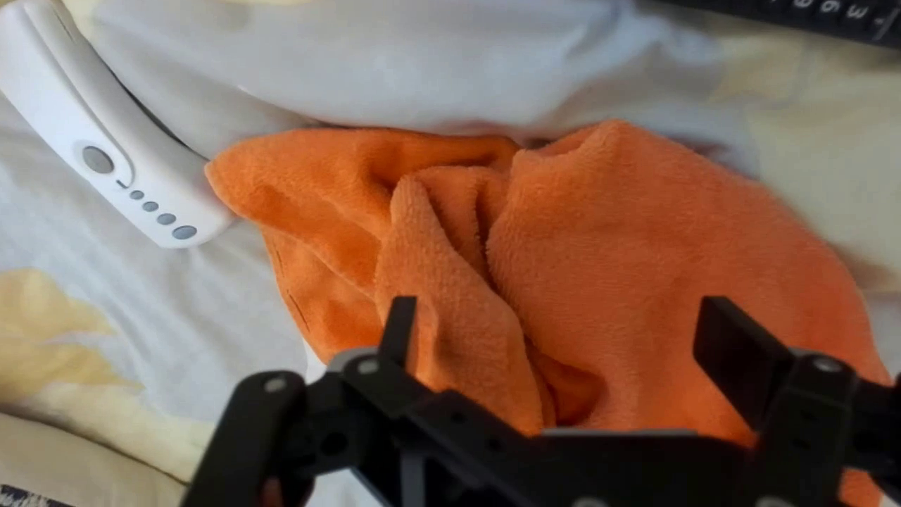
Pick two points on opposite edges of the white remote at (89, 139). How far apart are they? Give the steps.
Actual size ≈ 4.6 cm
Edges: (65, 162), (133, 99)
Apparent size = √((133 − 65)² + (162 − 99)²) = 93 px
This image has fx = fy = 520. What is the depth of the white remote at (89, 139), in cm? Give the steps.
Depth = focal length × actual size / apparent size = 520 × 4.6 / 93 = 25.7 cm
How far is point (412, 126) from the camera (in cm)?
23.4
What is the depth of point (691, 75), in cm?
21.9
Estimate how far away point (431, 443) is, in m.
0.088
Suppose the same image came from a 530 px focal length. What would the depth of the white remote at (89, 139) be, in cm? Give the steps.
Depth = focal length × actual size / apparent size = 530 × 4.6 / 93 = 26.2 cm
